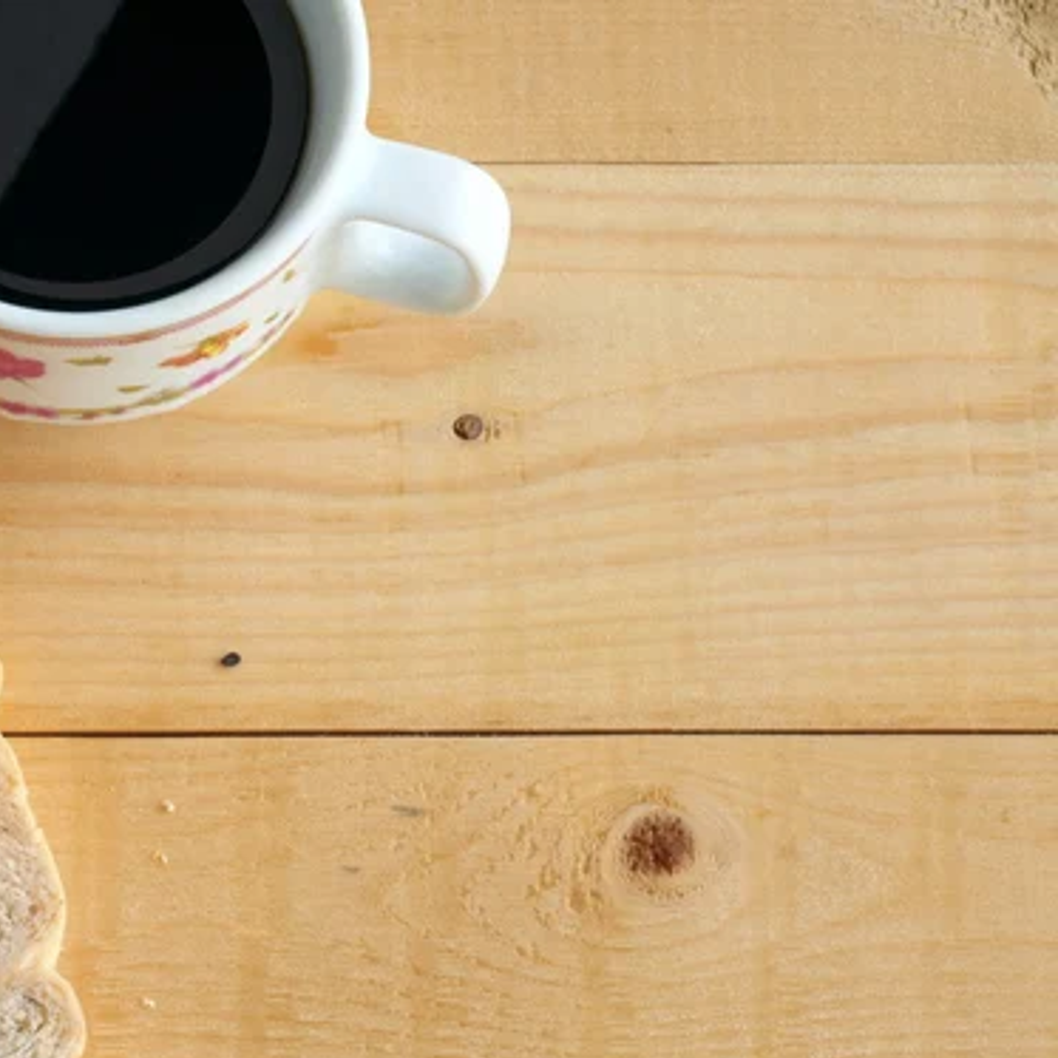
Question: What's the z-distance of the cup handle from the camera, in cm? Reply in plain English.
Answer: Looks like 52.5cm.

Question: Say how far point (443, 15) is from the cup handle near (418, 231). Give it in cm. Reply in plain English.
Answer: ~8.4cm

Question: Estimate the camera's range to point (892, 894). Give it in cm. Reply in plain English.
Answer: Maybe 59.0cm.

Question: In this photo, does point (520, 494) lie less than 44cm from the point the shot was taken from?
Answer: Nope

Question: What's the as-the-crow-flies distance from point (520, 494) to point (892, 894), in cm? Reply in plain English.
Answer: Close to 9.1cm.

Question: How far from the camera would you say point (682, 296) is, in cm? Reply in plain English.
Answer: Close to 59.7cm.

